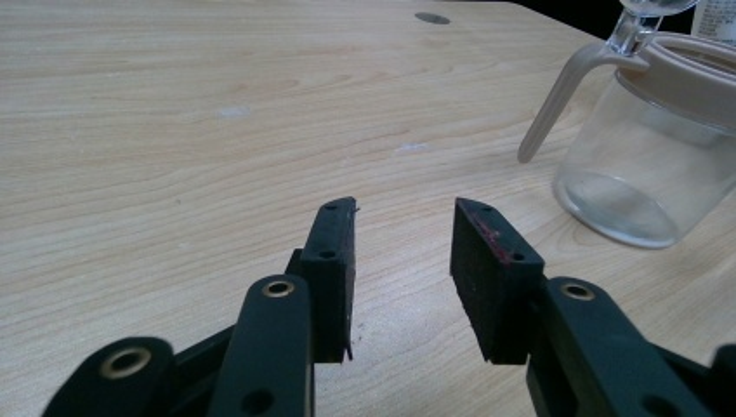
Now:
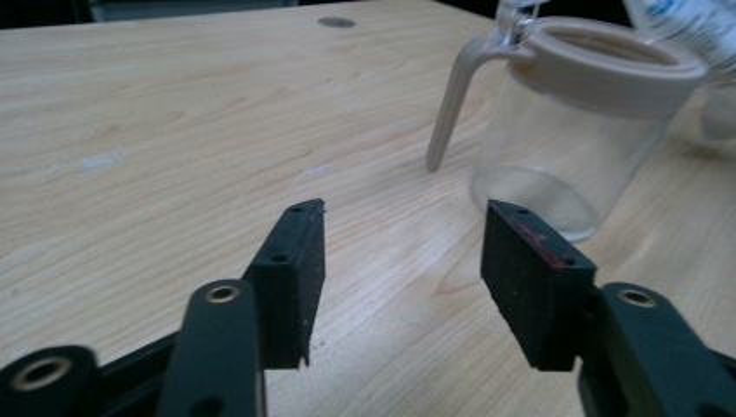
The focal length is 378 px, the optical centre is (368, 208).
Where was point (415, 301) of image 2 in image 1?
hidden
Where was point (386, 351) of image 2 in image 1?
hidden
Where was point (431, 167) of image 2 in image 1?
[522, 159]
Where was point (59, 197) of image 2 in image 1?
[204, 135]
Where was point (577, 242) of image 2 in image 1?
[654, 249]
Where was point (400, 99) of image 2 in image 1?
[490, 97]
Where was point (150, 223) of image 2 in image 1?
[274, 167]
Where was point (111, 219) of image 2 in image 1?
[244, 159]
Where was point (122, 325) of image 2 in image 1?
[256, 241]
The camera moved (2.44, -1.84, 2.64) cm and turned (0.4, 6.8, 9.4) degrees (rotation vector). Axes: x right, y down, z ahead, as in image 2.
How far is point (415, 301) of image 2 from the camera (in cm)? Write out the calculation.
Match in image 1: hidden, so can't triangulate
Depth ≈ 16.5 cm
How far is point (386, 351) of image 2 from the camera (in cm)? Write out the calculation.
Match in image 1: hidden, so can't triangulate
Depth ≈ 14.6 cm
